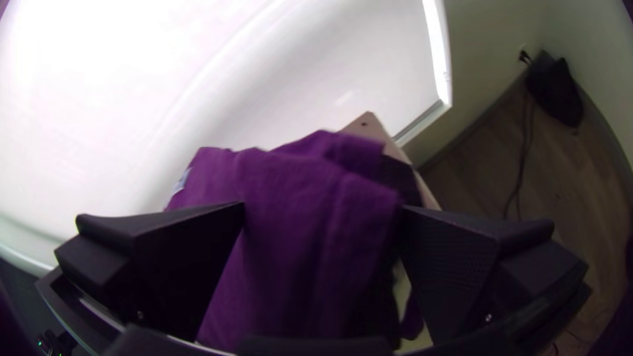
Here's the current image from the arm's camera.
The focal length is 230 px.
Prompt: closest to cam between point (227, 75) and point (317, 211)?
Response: point (317, 211)

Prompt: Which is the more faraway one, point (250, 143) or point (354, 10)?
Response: point (250, 143)

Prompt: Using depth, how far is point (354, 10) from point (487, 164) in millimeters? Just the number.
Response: 1077

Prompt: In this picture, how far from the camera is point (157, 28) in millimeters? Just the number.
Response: 222

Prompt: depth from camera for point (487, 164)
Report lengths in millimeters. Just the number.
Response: 945

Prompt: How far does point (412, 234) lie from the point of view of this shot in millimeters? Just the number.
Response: 81

